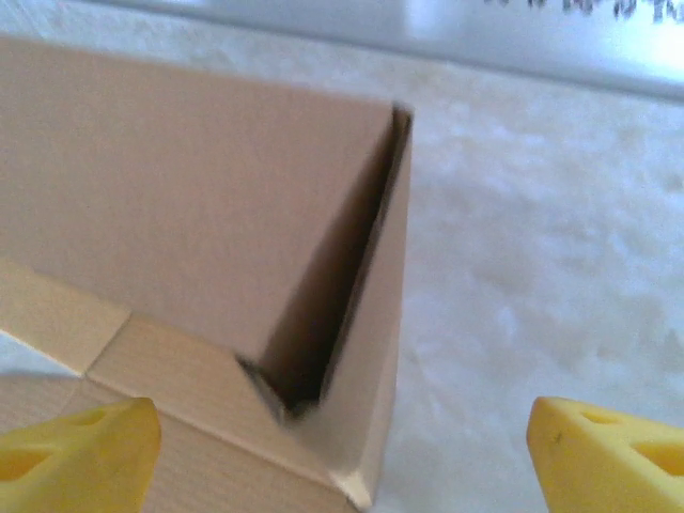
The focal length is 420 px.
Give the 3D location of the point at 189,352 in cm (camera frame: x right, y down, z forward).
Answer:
(-7.8, 4.6, 21.4)

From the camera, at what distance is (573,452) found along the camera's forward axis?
77 millimetres

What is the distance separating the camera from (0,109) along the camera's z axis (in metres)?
0.082

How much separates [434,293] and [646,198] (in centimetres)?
14.5

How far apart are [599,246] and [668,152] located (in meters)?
0.099

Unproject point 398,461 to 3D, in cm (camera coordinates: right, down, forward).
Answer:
(2.4, 8.5, 17.7)

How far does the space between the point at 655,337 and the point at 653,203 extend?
90 mm

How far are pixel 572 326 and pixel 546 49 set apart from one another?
9.74 inches

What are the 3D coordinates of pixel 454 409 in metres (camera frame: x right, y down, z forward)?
(0.050, 0.066, 0.187)

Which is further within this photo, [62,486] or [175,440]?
[175,440]

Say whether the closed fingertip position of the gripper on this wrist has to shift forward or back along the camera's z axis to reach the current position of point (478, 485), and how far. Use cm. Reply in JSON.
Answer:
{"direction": "forward", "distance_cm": 7.6}

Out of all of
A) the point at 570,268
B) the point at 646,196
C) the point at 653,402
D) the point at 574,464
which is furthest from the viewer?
the point at 646,196

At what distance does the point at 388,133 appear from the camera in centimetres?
6.9

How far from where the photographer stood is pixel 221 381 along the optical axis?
0.668ft

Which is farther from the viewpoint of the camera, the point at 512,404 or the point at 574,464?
the point at 512,404

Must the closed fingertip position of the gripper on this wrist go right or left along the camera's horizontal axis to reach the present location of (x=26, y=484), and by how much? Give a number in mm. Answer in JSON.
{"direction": "left", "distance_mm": 45}

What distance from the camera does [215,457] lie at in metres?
0.183

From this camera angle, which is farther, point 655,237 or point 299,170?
point 655,237

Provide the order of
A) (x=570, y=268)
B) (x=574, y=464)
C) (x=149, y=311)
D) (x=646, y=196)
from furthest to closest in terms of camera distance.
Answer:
(x=646, y=196)
(x=570, y=268)
(x=574, y=464)
(x=149, y=311)

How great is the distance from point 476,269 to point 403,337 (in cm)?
5.7

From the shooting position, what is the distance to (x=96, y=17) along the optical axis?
0.450 meters

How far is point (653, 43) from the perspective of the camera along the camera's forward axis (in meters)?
0.303

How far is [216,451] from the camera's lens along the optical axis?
0.185 meters

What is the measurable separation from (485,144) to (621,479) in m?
0.252

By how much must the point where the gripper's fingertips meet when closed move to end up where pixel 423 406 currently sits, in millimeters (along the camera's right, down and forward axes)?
(36, 30, 96)

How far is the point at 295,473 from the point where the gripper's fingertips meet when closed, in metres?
0.102

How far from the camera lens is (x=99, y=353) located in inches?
8.55
